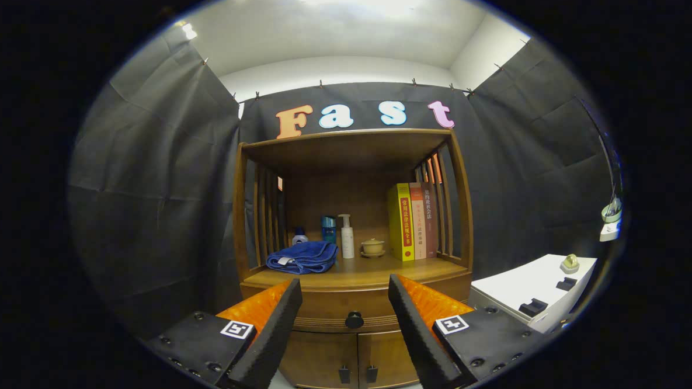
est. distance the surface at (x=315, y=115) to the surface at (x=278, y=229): 113.2 centimetres.
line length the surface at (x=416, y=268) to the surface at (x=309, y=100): 160.1 centimetres.
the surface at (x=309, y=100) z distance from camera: 144.1 centimetres.
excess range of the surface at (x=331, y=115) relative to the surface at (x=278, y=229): 70.6 centimetres.
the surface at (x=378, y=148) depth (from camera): 56.6 centimetres.
